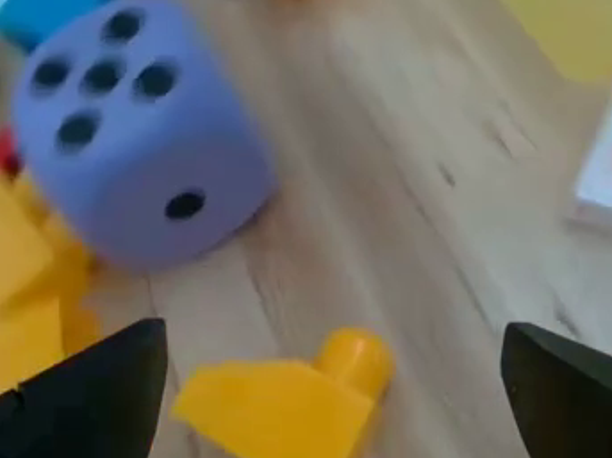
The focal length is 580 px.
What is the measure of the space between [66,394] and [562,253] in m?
0.200

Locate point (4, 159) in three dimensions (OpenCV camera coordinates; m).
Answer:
(-0.142, -0.033, 0.268)

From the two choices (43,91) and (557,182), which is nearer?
(43,91)

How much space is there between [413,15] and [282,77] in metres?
0.070

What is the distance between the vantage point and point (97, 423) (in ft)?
0.245

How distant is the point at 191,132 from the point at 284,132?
88mm

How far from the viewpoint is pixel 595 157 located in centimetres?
21.9

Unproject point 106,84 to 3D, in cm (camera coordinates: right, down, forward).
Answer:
(-7.4, -5.4, 21.4)

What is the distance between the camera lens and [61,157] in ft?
0.645

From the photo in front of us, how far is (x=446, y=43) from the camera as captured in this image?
0.909ft

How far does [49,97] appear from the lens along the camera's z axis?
0.211 metres

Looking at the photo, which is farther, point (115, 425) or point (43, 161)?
point (43, 161)

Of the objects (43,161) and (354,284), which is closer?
(43,161)

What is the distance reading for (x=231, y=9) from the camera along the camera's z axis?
318mm

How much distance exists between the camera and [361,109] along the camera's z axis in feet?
0.892

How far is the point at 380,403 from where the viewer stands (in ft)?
0.697

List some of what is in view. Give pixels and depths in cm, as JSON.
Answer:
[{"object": "yellow wedge", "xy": [286, 407], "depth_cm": 19.4}, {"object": "purple die", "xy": [132, 129], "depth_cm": 19.5}]

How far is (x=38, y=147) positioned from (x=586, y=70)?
21.8 centimetres
